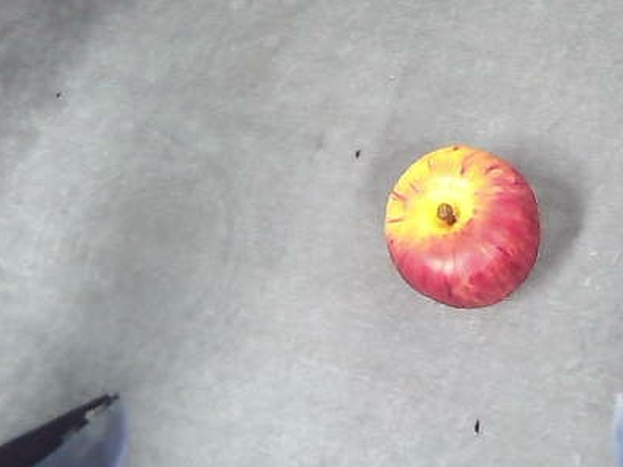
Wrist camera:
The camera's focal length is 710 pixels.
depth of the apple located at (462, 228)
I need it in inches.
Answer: The camera is 12.1 in from the apple located at (462, 228).
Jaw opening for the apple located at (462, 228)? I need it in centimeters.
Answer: Best guess: 6.9 cm.
